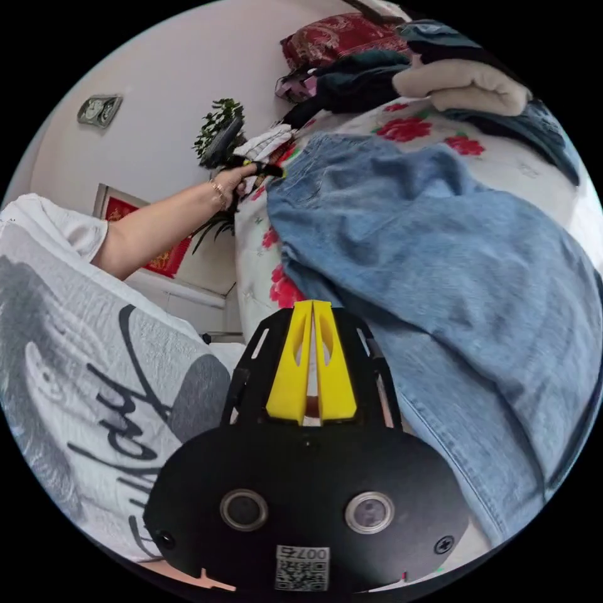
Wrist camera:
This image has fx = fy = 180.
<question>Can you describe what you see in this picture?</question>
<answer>A person in a printed grey and white T-shirt is reaching toward blue denim clothing spread on a floral-patterned surface, with folded clothes piled behind it and a black gripper with yellow jaws in front.</answer>
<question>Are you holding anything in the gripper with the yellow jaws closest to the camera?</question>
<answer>No, its yellow jaws are closed and don't appear to hold anything.</answer>
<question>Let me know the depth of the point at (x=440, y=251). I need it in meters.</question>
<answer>0.168 meters</answer>
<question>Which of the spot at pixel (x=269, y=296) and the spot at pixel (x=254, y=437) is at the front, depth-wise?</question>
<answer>The spot at pixel (x=254, y=437)</answer>
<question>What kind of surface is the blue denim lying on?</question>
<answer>White fabric with red flowers</answer>
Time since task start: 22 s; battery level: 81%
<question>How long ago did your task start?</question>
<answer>22 seconds ago</answer>
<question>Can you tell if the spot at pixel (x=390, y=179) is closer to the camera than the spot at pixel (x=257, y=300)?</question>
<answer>Yep</answer>
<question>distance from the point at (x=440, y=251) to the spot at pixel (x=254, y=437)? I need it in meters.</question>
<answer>0.242 meters</answer>
